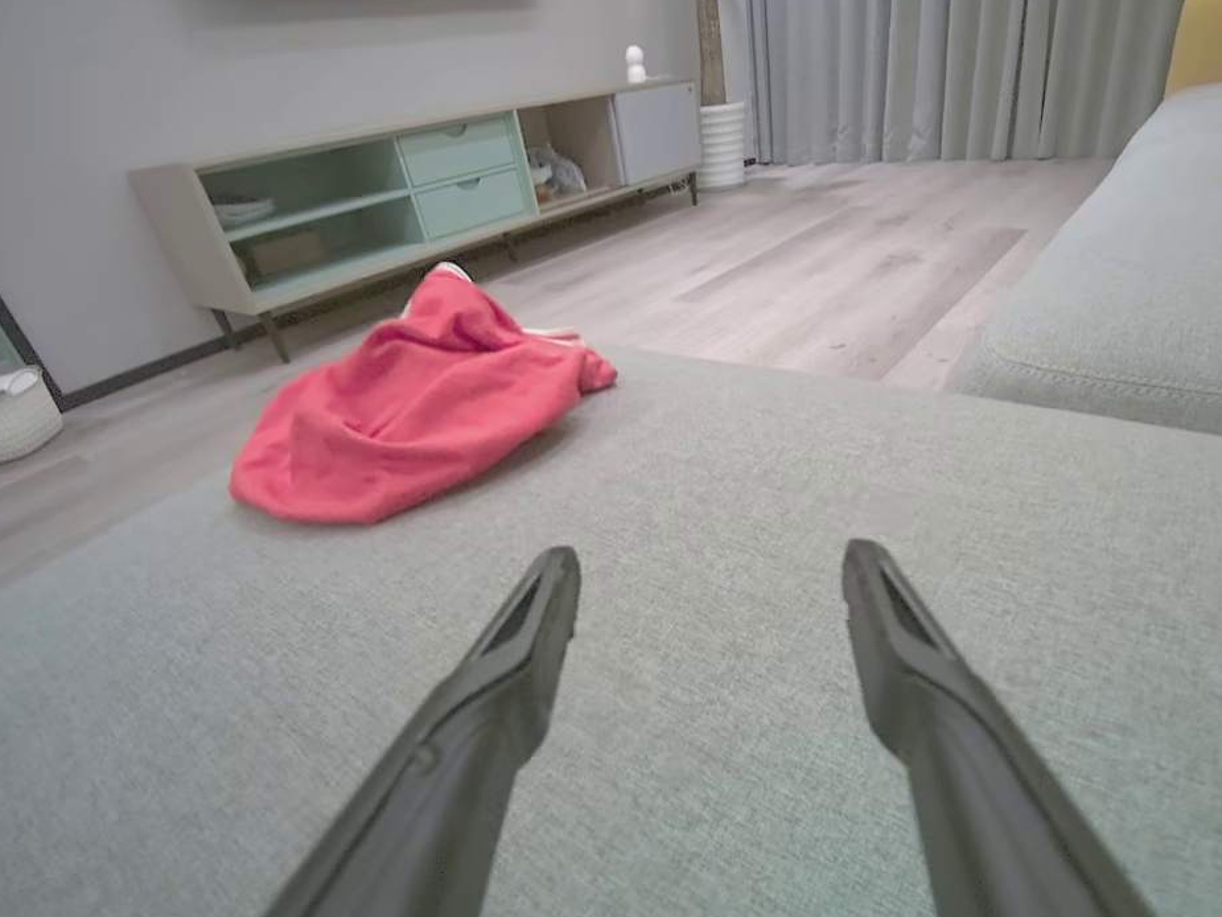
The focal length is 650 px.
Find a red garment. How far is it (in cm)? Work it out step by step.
Location: (398, 419)
Endpoints: (259, 506), (520, 328)
Size in the image = √((520 - 259)² + (506 - 328)²) = 316 px
Real size ≈ 16.2 cm
Depth = focal length × real size / size in the image = 650 × 16.2 / 316 = 33.3 cm
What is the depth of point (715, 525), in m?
0.265
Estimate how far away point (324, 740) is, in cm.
20.6
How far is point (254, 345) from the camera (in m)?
1.924
